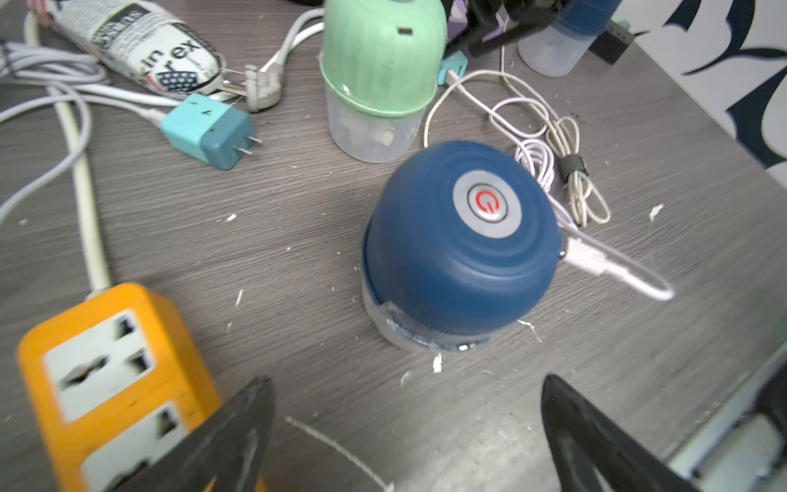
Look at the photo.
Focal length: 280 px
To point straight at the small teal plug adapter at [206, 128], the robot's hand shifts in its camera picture up.
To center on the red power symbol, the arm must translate right.
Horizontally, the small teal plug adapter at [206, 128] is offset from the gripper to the left.
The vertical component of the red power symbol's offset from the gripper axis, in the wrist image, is 2.1 inches up.
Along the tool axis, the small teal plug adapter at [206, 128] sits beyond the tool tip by 5.7 inches.
